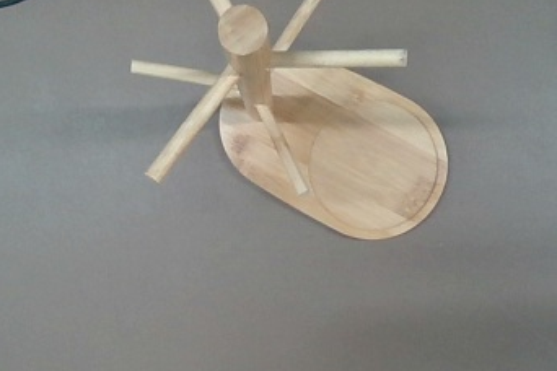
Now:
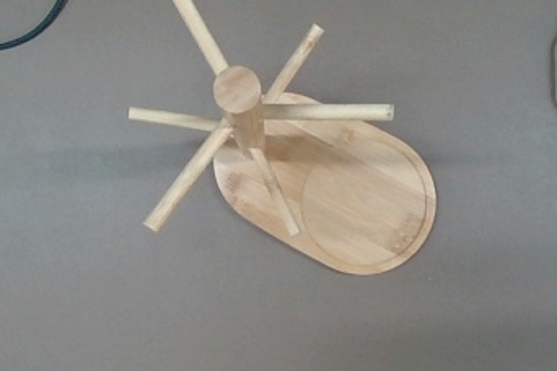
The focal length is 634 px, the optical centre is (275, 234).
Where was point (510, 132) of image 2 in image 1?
[525, 93]
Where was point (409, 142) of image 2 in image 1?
[421, 103]
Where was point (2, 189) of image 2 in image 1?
[3, 151]
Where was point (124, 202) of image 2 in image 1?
[128, 165]
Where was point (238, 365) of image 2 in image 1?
[244, 331]
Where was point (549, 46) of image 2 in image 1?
out of view
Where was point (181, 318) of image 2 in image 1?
[186, 283]
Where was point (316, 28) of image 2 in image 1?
out of view
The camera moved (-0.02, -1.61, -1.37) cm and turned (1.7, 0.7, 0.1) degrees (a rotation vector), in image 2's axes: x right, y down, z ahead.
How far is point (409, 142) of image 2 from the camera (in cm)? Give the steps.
Same point in image 1: (421, 103)
Lens distortion: small
Corrected for the turn = (421, 103) rotated by (-1.7, -0.7, -0.1) degrees = (412, 123)
Disparity in y = 123 - 142 = -19 px
Pixels from centre = 123 - 234 = -111 px
Depth = (focal length × move down - pixels from centre × move ahead) / disparity = (634 × (-1.61) - (-111) × (-1.37)) / (-19) = (-1020.74 - 152.07) / (-19) = -1172.81 / (-19) = 61.7 cm
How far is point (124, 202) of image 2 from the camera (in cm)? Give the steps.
Same point in image 1: (128, 165)
Lens distortion: small
Corrected for the turn = (128, 165) rotated by (-1.7, -0.7, -0.1) degrees = (120, 184)
Disparity in y = 184 - 202 = -18 px
Pixels from centre = 184 - 234 = -50 px
Depth = (focal length × move down - pixels from centre × move ahead) / disparity = (634 × (-1.61) - (-50) × (-1.37)) / (-18) = (-1020.74 - 68.5) / (-18) = -1089.24 / (-18) = 60.5 cm
